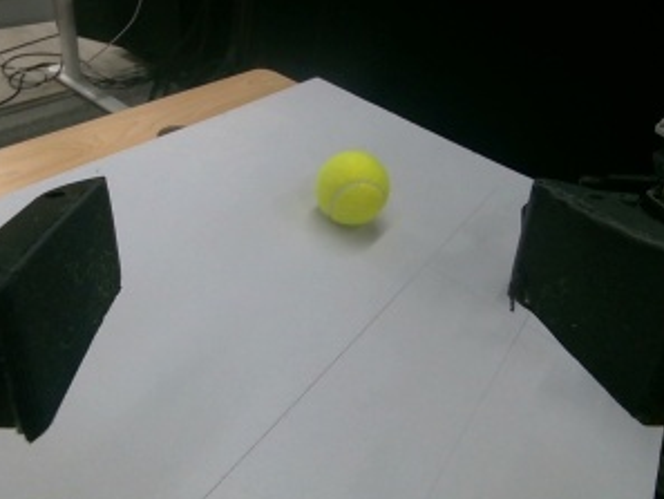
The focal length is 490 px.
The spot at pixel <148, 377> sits 11 inches from the camera.
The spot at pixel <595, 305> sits 3 inches from the camera.
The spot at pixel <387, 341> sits 14 inches from the camera.
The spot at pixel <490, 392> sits 14 inches from the camera.
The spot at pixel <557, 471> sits 12 inches from the camera.
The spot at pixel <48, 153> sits 19 inches from the camera.
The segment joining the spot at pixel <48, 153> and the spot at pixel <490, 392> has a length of 18 inches.
